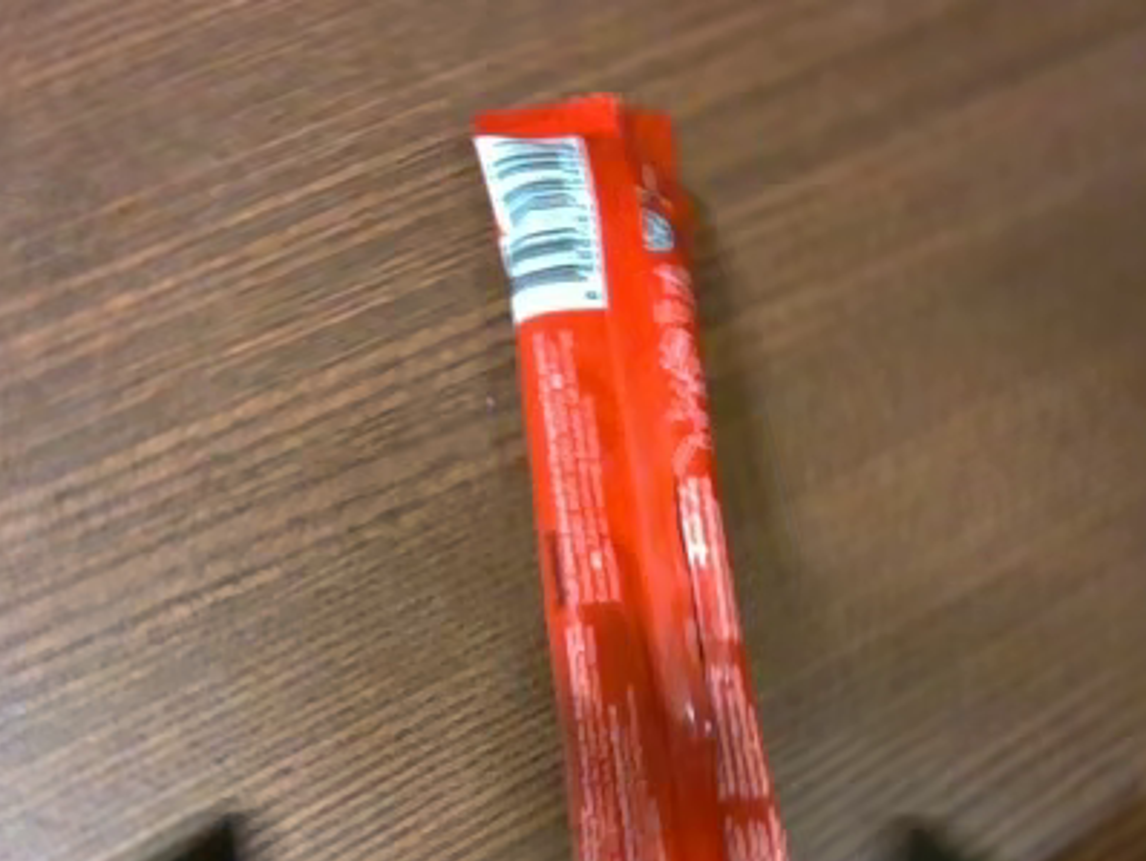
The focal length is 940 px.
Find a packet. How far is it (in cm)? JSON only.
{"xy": [672, 804], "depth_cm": 11.9}
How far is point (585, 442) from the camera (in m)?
0.131
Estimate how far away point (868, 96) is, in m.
0.166
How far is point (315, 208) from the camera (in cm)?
15.6
